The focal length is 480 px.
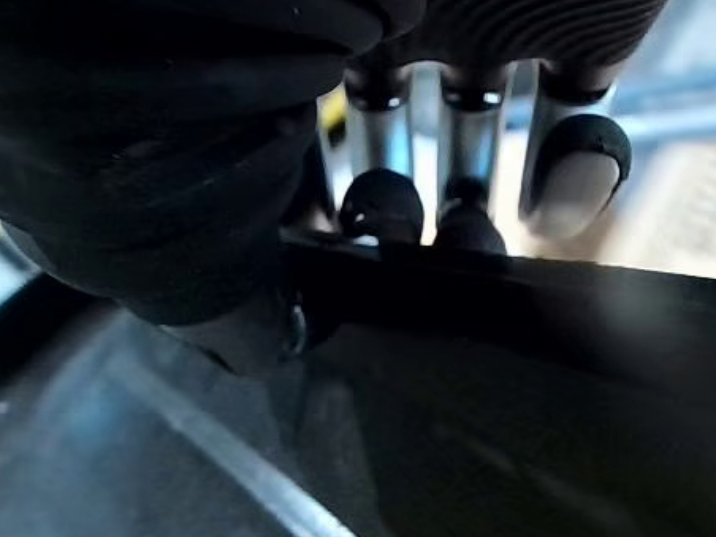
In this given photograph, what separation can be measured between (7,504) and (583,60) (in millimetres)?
236

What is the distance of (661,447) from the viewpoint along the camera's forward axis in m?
0.08

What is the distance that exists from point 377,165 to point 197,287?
0.235ft

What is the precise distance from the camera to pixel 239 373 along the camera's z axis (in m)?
0.10

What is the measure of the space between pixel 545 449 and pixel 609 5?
0.257 ft

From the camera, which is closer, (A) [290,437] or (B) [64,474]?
(A) [290,437]

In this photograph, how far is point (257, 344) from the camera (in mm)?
98

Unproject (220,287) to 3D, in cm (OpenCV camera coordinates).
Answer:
(-2.2, 0.3, 7.9)

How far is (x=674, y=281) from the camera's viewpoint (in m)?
0.07

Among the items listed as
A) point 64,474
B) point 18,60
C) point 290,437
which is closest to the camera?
point 18,60

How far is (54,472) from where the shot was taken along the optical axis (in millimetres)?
179

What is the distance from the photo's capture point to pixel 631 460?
0.08m

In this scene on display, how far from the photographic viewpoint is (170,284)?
0.08 metres

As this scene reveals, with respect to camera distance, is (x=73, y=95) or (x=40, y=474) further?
(x=40, y=474)

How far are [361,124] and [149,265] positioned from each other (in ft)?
0.24

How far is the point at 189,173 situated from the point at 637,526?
0.287 feet

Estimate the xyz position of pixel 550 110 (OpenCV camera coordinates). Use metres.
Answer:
(0.047, -0.038, 0.112)

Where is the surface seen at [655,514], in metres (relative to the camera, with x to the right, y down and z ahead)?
(0.049, 0.040, 0.076)

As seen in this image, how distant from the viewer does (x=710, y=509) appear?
0.07m

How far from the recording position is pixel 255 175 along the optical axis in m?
0.07

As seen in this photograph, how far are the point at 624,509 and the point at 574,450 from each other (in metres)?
0.01

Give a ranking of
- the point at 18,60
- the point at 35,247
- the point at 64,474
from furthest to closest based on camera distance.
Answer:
the point at 64,474 → the point at 35,247 → the point at 18,60
